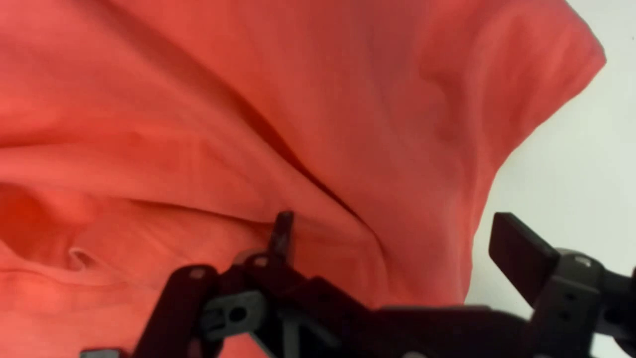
Do you think the surface at 537,253 or the surface at 565,72 is closer to the camera? The surface at 537,253.
Which of these two is further from the camera: the surface at 368,171, the surface at 458,339? The surface at 368,171.
I want to know how far the surface at 242,124 is from the camera. [cm] 15.1 centimeters.
Is the surface at 174,147 less than 40 centimeters away from where the picture was taken? Write 1 for yes and 0 for no. 1
How far is the surface at 382,271 from me, looking through this camera (cm)? 18.1 centimeters.
Work out how far the surface at 537,253 is from the surface at 242,124. [cm] 12.0 centimeters.
How far is it from the surface at 368,171 over to the surface at 174,147 (cm)? 8.4 centimeters.
If you measured straight from the surface at 565,72 to the surface at 458,339 with a ruler, what would you get (cm)? 14.6 centimeters.
